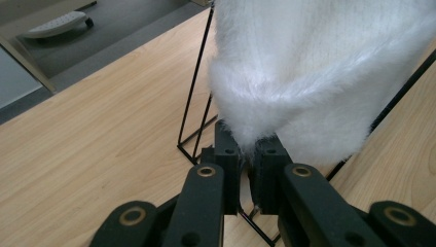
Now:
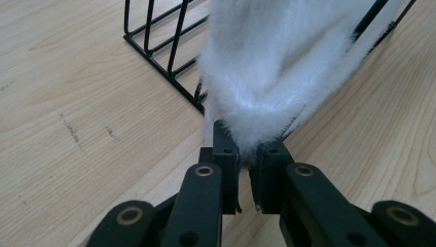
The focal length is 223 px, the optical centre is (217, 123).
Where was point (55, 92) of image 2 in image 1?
[135, 189]
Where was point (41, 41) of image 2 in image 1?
[123, 149]
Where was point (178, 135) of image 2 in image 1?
hidden
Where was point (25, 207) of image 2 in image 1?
out of view
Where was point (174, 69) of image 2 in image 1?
hidden
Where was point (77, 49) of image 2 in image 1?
[146, 155]
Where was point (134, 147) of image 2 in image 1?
hidden
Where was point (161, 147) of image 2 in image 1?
hidden
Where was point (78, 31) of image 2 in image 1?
[146, 140]
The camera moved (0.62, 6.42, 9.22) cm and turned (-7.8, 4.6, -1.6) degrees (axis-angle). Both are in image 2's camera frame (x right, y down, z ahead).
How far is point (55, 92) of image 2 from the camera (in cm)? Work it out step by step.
Same point in image 1: (135, 189)
Lens distortion: small
Without the rotation = (135, 189) rotated by (7.8, -4.6, 1.6) degrees = (115, 156)
Shift in y = 156 - 92 = 64 px
Pixels from centre = 156 - 123 = 33 px
Depth = (focal length * move down - pixels from centre * move ahead) / shift = (223 * 6.42 - 33 * 9.22) / 64 = (1431.66 - 304.26) / 64 = 1127.4 / 64 = 17.6 cm
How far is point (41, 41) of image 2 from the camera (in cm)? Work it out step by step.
Same point in image 1: (123, 149)
Lens distortion: small
Without the rotation = (123, 149) rotated by (7.8, -4.6, 1.6) degrees = (101, 116)
Shift in y = 116 - 41 = 75 px
Pixels from centre = 116 - 123 = -7 px
Depth = (focal length * move down - pixels from centre * move ahead) / shift = (223 * 6.42 - (-7) * 9.22) / 75 = (1431.66 - (-64.54)) / 75 = 1496.2 / 75 = 19.9 cm
